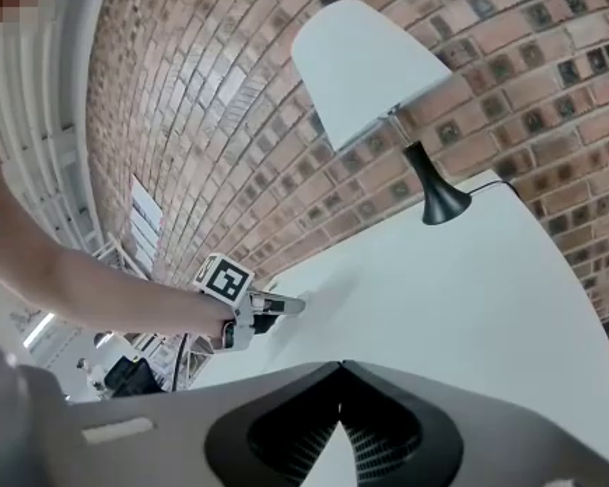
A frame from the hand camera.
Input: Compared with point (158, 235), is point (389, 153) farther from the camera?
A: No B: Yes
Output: A
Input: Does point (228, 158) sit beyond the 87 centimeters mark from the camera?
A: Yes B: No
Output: B
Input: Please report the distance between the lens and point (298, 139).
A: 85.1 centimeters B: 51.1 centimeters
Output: B
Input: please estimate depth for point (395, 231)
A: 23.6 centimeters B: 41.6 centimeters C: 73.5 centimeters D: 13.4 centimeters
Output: B
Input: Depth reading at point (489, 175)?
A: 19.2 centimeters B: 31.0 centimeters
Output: B
